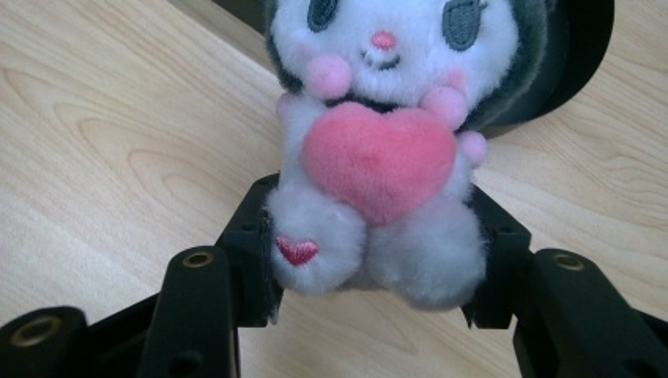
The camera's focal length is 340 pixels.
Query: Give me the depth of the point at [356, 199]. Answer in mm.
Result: I'd estimate 64 mm.
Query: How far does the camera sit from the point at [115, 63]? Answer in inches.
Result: Approximately 7.0 in.
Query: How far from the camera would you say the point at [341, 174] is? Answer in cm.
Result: Approximately 6.3 cm.
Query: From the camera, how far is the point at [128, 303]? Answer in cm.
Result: It's 16.2 cm away.
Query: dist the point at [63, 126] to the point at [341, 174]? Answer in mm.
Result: Best guess: 176 mm.
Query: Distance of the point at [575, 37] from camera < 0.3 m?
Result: Yes.
